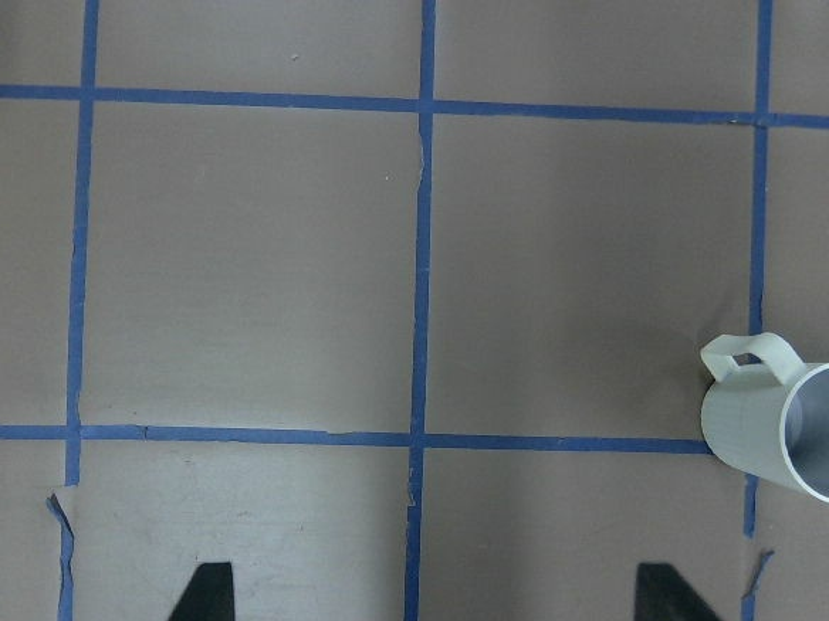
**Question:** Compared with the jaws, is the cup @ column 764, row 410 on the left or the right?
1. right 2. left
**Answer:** 1

